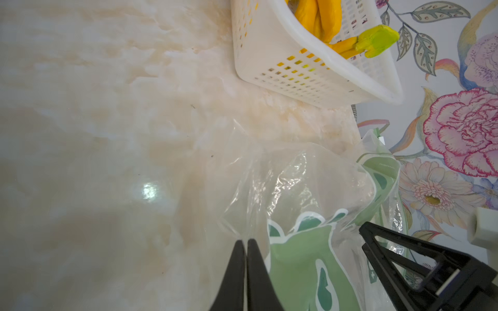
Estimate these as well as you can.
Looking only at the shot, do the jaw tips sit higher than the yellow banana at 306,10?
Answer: Nope.
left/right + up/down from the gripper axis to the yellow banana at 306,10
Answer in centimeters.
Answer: Move 10.0 cm to the right and 15.3 cm up.
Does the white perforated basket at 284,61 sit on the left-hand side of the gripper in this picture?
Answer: Nope
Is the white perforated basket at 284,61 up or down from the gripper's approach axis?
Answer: Shift up.
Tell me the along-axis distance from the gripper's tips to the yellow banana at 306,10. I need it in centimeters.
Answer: Close to 29.5 cm.
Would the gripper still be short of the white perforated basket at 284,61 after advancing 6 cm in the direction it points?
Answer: Yep
